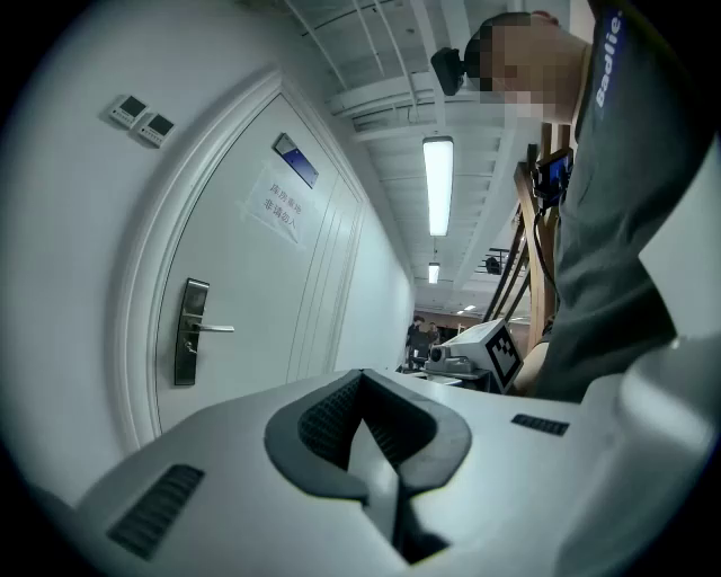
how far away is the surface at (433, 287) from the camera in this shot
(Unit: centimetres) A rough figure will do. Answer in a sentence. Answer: From the viewpoint of this photo, the surface at (433, 287) is 425 centimetres away.
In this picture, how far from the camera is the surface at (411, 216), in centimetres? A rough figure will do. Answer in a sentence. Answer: From the viewpoint of this photo, the surface at (411, 216) is 211 centimetres away.
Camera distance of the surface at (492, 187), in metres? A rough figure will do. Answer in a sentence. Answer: The surface at (492, 187) is at a depth of 1.20 metres.
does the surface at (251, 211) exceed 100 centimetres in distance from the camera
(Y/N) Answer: N
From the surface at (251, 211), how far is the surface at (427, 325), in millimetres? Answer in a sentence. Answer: The surface at (427, 325) lies at a distance from the surface at (251, 211) of about 4935 millimetres.
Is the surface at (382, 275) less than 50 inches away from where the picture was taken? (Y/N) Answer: N
